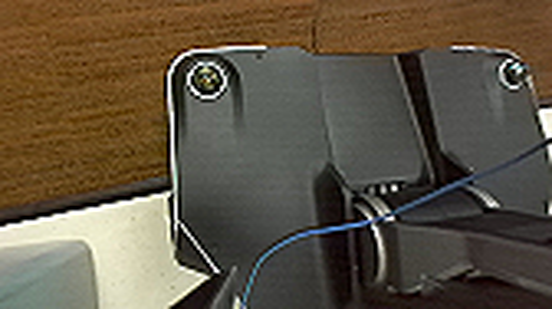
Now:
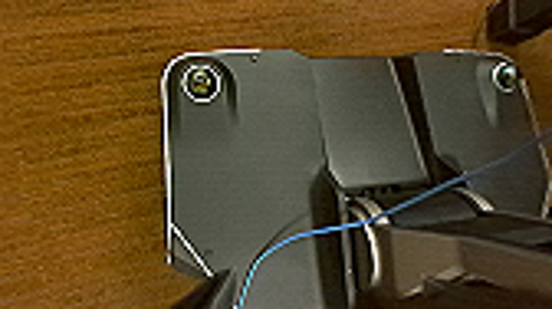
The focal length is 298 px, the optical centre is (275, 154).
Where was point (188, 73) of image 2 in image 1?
[195, 70]
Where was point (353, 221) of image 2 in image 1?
[359, 220]
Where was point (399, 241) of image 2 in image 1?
[406, 238]
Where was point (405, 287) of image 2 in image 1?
[409, 284]
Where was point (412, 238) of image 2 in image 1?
[418, 237]
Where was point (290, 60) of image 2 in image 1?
[296, 57]
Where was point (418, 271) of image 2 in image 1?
[425, 267]
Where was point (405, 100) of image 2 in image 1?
[411, 98]
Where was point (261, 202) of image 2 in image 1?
[266, 199]
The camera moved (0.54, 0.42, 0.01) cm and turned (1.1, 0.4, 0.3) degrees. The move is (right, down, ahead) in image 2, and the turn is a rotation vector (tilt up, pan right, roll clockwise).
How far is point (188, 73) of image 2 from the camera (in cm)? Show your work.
In image 1: (195, 70)
Lens distortion: small
Without the rotation = (195, 70) rotated by (-1.1, -0.4, -0.3) degrees = (193, 76)
Disparity in x = 193 - 188 = 5 px, too small to triangulate
Depth ≈ 43.7 cm
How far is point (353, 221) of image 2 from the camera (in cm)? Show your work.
In image 1: (359, 220)
Lens distortion: small
Without the rotation = (359, 220) rotated by (-1.1, -0.4, -0.3) degrees = (357, 225)
Disparity in x = 357 - 353 = 4 px, too small to triangulate
Depth ≈ 37.8 cm
